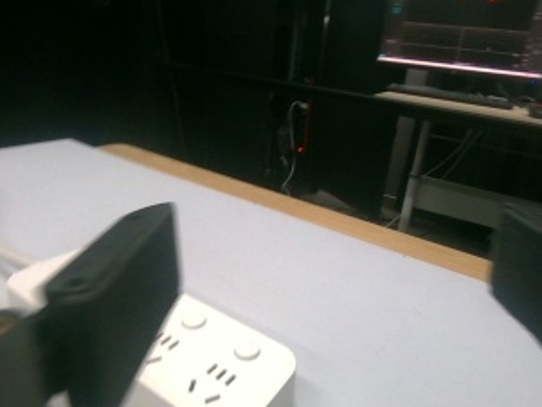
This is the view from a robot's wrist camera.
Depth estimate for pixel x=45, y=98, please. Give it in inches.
Approximately 57.1 inches
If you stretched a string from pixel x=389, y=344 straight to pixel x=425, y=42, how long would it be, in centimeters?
Approximately 160.0 centimeters
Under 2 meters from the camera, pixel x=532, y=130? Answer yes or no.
Yes
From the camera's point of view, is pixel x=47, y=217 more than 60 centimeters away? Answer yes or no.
No
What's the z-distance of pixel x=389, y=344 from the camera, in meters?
Approximately 0.288 meters
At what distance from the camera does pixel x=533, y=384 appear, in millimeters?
Approximately 261 millimeters
